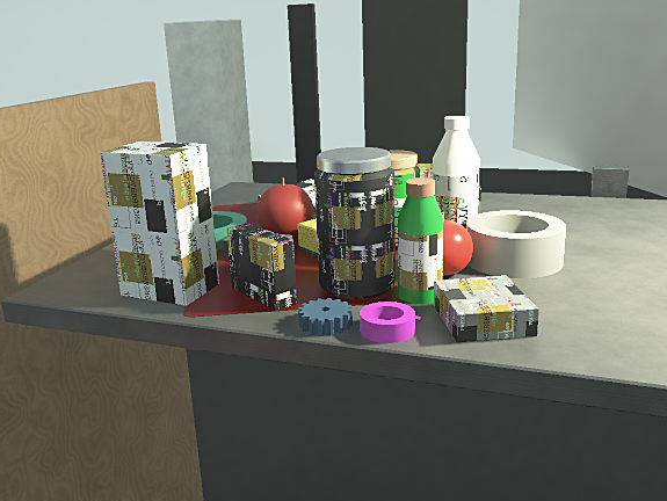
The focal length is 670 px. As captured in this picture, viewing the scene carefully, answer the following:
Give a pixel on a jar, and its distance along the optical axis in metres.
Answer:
(355,222), 0.694 metres

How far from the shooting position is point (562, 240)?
78.0cm

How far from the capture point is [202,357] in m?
2.458

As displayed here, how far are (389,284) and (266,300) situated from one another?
0.446 ft

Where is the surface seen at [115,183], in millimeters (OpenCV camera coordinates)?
(-236, -72, 712)

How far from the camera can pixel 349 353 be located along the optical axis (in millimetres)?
633

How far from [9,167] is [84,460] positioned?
540 millimetres

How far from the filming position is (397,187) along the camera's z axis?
844 millimetres

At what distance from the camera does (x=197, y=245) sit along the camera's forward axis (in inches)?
28.92

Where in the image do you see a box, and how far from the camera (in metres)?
(485,309), 0.628 metres

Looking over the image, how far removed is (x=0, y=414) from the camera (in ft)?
3.203

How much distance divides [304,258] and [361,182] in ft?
0.680

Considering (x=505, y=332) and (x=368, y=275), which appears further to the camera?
(x=368, y=275)

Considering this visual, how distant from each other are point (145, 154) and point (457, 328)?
14.16 inches

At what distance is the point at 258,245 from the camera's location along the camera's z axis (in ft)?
2.308

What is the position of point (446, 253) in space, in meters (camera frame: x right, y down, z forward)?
(0.126, 0.003, 0.752)

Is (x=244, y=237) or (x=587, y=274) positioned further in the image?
(x=587, y=274)

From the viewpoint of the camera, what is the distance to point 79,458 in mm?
1157

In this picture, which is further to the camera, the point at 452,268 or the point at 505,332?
the point at 452,268
